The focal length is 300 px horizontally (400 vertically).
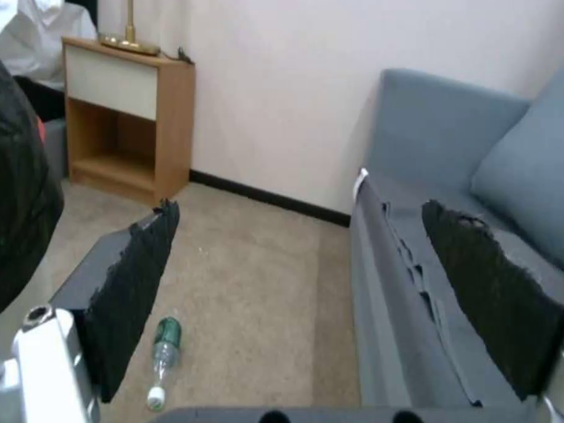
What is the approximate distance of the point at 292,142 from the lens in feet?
4.641

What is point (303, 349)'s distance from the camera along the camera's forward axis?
0.810 m

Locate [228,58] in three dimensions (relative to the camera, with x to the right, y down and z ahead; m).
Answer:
(-0.247, -0.526, 1.375)

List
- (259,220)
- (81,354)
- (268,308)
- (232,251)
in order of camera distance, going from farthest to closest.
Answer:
(259,220)
(232,251)
(268,308)
(81,354)

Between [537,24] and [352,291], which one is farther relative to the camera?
[537,24]

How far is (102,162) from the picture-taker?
4.357ft

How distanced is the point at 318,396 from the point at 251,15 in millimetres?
1165

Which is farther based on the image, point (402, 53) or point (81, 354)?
point (402, 53)

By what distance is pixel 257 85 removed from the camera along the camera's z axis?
1.381m

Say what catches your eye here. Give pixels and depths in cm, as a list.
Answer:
- bottle (163, 353): 64.7 cm

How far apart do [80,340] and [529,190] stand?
1.057m

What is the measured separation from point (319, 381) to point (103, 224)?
851 mm

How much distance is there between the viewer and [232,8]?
1320 millimetres

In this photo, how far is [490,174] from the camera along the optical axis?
1013mm

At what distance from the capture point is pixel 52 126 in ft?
3.879

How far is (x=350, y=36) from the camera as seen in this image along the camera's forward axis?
50.11 inches

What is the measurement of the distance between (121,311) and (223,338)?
0.742 meters

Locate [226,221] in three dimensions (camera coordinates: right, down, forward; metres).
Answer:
(-0.233, 0.030, 1.273)
